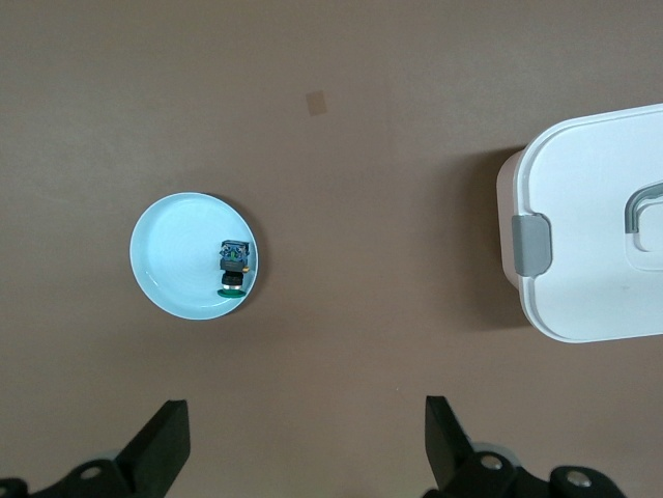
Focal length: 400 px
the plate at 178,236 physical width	186mm
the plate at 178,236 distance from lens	583mm
